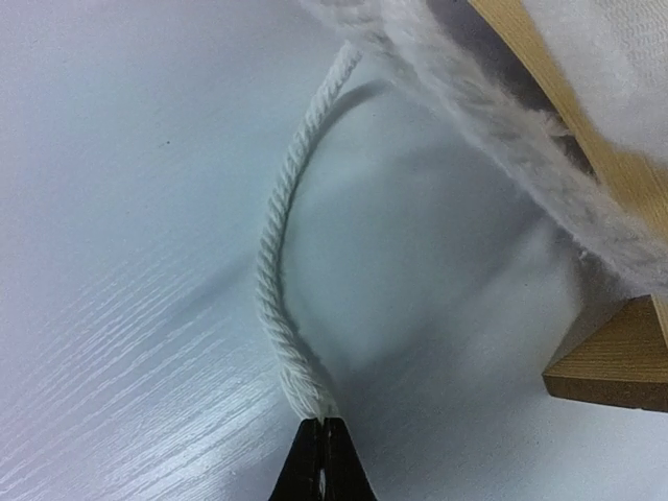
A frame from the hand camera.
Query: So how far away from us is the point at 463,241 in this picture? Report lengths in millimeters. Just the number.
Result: 114
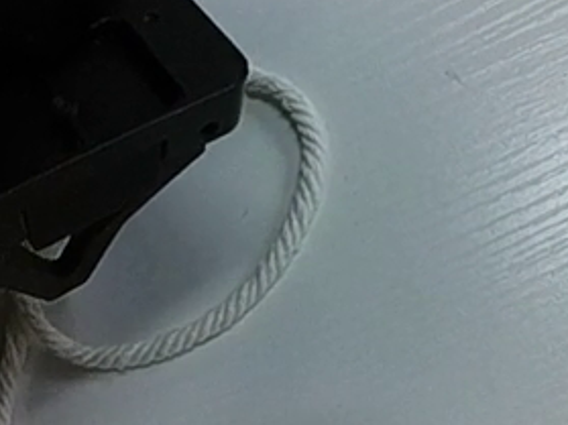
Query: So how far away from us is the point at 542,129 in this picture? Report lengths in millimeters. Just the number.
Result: 182
